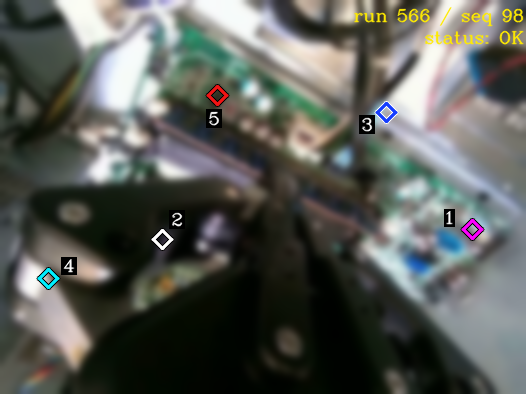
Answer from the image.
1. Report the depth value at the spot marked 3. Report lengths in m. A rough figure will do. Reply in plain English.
Roughly 0.19 m.
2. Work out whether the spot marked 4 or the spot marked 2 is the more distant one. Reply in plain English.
My answer is the spot marked 2.
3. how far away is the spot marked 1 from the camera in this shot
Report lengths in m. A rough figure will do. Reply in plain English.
0.21 m.
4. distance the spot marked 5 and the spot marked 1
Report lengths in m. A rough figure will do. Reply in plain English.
I'd say 0.18 m.
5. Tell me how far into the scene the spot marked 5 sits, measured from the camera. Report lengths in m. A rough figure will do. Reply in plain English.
0.17 m, roughly.
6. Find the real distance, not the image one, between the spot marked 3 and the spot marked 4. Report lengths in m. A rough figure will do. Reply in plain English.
Best guess: 0.18 m.
